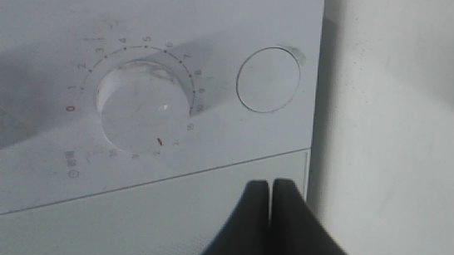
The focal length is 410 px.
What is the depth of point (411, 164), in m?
0.188
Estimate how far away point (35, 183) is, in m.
0.183
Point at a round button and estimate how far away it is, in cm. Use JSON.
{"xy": [268, 80], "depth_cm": 21.0}
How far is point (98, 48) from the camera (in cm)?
17.1
